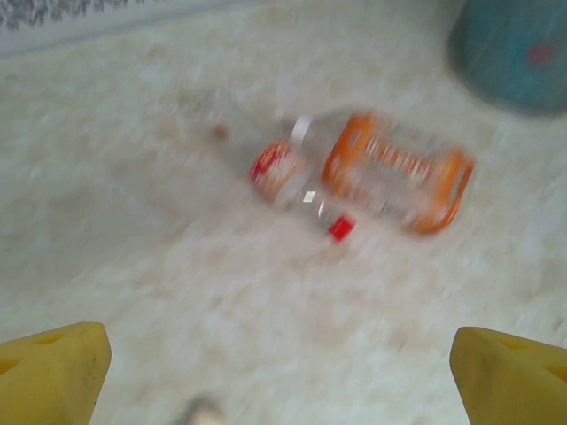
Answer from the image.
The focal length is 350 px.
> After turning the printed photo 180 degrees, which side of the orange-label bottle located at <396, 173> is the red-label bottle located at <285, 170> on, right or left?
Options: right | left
right
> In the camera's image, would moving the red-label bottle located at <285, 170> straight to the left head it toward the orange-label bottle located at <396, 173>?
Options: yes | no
no
